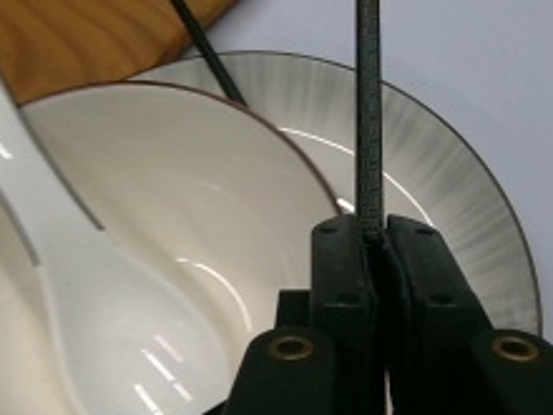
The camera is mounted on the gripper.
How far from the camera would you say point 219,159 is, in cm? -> Somewhere near 16 centimetres.
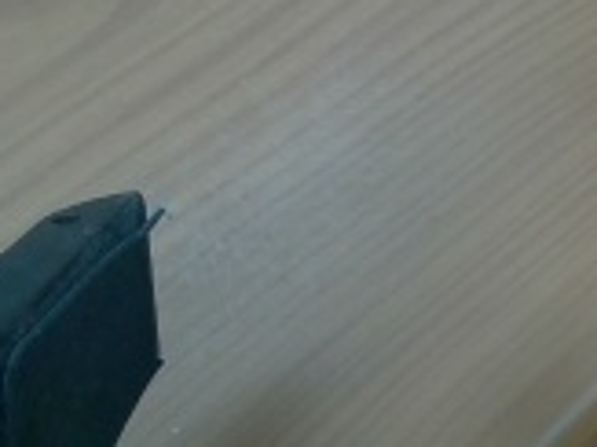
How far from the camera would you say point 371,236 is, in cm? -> Somewhere near 13 centimetres.
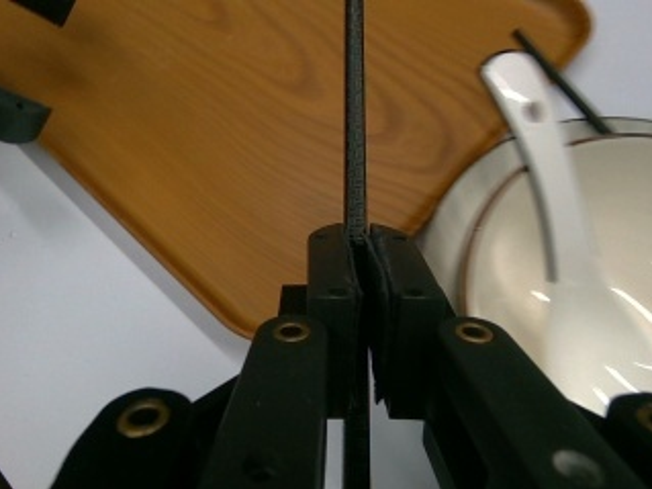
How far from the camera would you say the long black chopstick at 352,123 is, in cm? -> Somewhere near 11 centimetres.
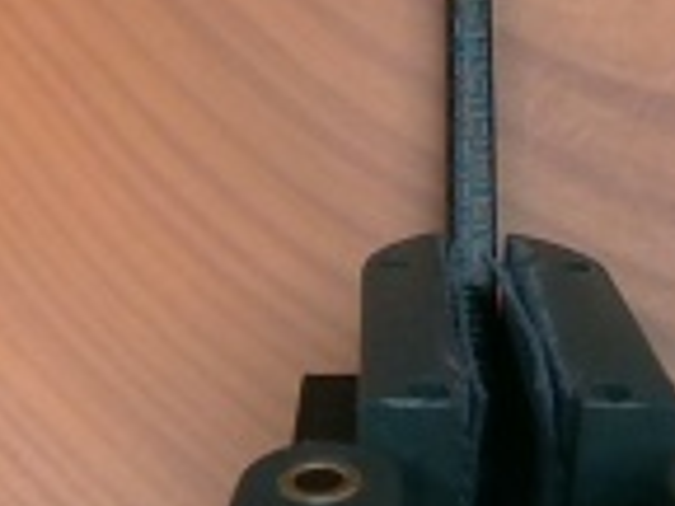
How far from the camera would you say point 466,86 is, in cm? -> Somewhere near 12 centimetres.
